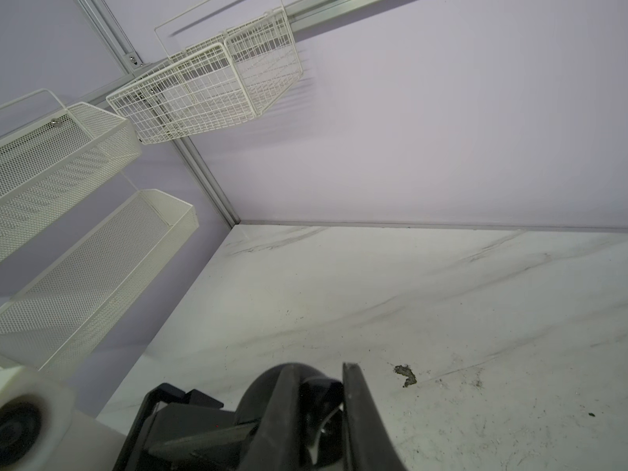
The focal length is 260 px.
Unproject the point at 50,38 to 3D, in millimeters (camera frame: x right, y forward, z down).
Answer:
(-452, 453, -315)

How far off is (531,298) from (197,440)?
45.3cm

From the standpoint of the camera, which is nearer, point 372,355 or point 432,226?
point 372,355

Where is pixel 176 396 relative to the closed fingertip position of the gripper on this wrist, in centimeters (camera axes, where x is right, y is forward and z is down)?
(-9.2, 7.9, 4.9)

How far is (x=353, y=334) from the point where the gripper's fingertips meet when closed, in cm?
36.3

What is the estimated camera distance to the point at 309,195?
0.641 metres

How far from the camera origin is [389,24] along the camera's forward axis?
1.157ft

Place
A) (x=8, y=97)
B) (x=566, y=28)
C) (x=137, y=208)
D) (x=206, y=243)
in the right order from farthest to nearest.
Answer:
(x=206, y=243) → (x=137, y=208) → (x=8, y=97) → (x=566, y=28)

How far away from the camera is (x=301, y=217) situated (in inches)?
27.72

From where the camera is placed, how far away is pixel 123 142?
16.81 inches

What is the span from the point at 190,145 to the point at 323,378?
715 mm

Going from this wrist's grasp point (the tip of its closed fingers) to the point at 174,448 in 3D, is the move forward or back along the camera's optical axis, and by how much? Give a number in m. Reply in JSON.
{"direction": "forward", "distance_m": 0.028}

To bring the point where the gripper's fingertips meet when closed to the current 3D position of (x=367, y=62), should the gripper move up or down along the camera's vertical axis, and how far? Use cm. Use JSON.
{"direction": "up", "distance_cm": 29.4}

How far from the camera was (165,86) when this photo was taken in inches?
22.15

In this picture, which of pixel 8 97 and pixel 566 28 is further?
pixel 8 97

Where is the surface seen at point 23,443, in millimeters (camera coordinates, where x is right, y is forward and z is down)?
(-109, 102, 72)

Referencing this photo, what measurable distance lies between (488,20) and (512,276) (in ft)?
1.103

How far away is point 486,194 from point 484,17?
0.260m

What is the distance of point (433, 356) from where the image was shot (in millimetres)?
376

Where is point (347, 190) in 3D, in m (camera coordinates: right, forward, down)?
(0.074, 0.583, -0.094)

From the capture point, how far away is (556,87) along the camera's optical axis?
33.3 cm

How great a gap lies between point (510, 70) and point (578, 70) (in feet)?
0.240

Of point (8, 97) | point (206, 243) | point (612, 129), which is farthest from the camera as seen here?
point (206, 243)

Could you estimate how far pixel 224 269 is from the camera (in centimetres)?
67.0

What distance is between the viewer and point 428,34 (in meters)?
0.344

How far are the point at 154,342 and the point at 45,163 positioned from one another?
0.369 meters

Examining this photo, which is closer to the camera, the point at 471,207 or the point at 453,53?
the point at 453,53
